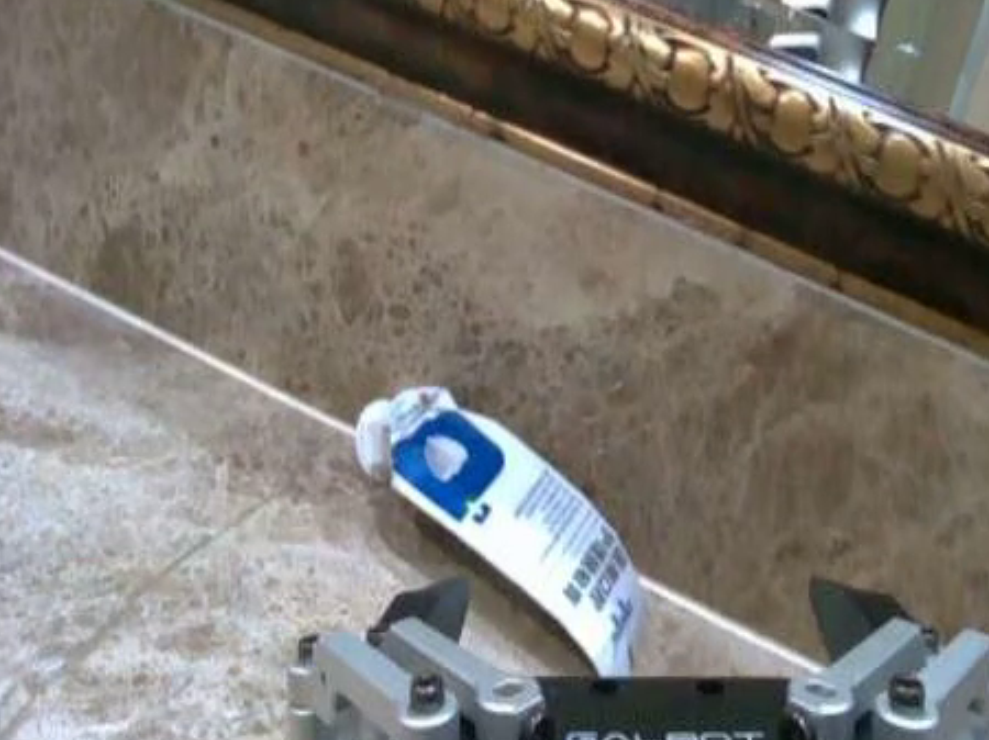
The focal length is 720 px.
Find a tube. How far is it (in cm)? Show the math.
Position in the image: (493, 492)
Edges: (483, 559), (559, 472)
Apparent size = √((559 - 483)² + (559 - 472)²) = 116 px
Physical size ≈ 4.8 cm
Depth = focal length · physical size / apparent size = 720 · 4.8 / 116 = 29.8 cm
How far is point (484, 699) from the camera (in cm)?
12.6
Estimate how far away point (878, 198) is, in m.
0.26
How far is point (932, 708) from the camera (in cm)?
12.5
